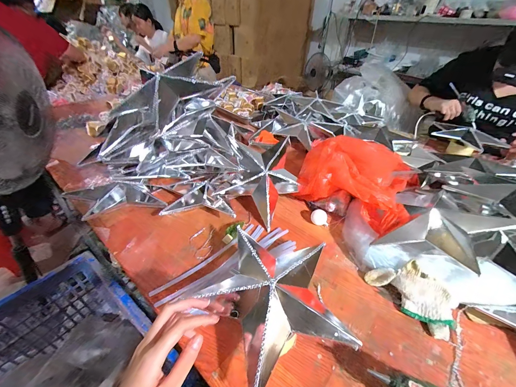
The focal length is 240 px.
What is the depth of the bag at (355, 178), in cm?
64.0
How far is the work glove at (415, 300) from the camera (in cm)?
42.9
